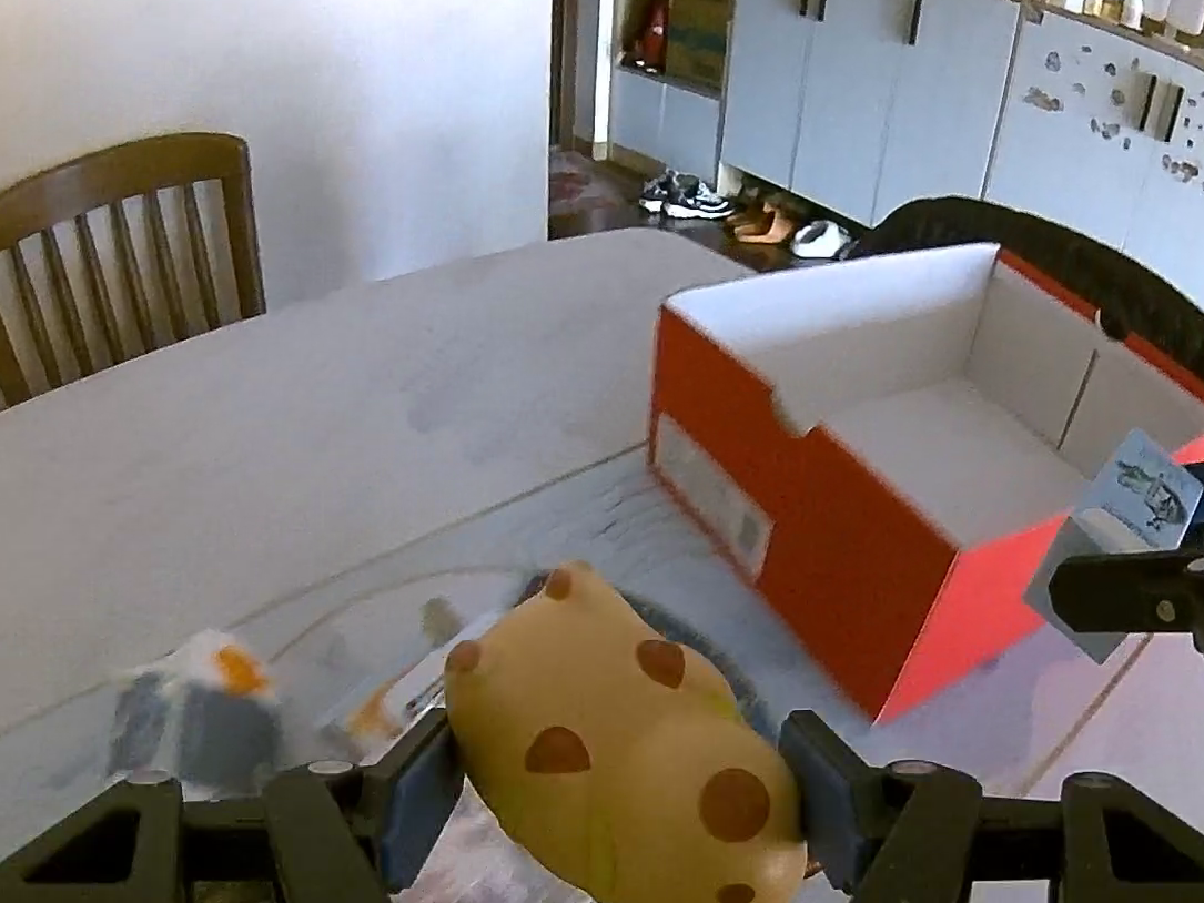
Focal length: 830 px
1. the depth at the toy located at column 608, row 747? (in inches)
5.0 in or so.
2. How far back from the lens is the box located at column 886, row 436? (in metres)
It's roughly 0.518 m from the lens.
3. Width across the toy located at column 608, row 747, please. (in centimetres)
Maybe 4.4 cm.
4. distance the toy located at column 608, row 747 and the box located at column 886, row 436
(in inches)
Estimated: 17.3 in.
